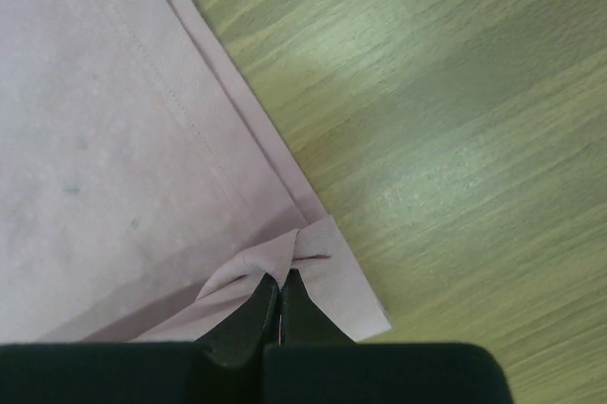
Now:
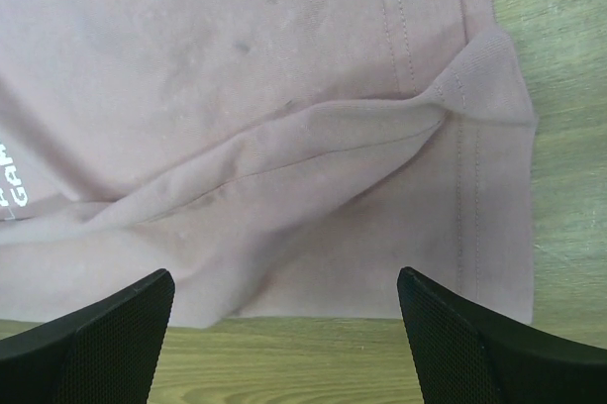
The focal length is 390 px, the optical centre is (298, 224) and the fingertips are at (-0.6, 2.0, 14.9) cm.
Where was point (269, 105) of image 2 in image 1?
[117, 228]
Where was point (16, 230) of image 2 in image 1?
out of view
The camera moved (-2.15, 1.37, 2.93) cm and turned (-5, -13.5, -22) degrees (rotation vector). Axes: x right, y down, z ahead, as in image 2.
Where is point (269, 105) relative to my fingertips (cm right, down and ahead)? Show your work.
Same point in image 1: (117, 228)
Lens distortion: small
Corrected for the turn = (117, 228) rotated by (5, 13.5, 22) degrees = (233, 148)
Parallax in y = 148 − 105 = 43 px
Pixels from centre = 148 − 224 = -76 px
Depth = (focal length × move down − pixels from centre × move ahead) / parallax = (390 × 1.37 − (-76) × 2.93) / 43 = (534.3 − (-222.68)) / 43 = 756.98 / 43 = 17.6 cm
Right of the camera = (x − centre x) × depth / focal length = (269 − 298) × 17.6 / 390 = -1.3 cm
Down from the camera = (y − centre y) × depth / focal length = (105 − 224) × 17.6 / 390 = -5.4 cm
From the fingertips = (right, down, depth) − fingertips = (-1.3, -5.4, 17.6) − (-0.6, 2.0, 14.9) = (-0.7, -7.4, 2.7) cm
Between the fingers? no
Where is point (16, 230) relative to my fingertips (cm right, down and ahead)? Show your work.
Same point in image 1: out of view, so can't triangulate
Depth ≈ 26.5 cm
Right of the camera ≈ -19.5 cm
Down from the camera ≈ 0.4 cm
From the fingertips = (right, down, depth) − fingertips = (-19.5, 0.4, 26.5) − (-0.6, 2.0, 14.9) = (-18.9, -1.6, 11.6) cm
Between the fingers? no
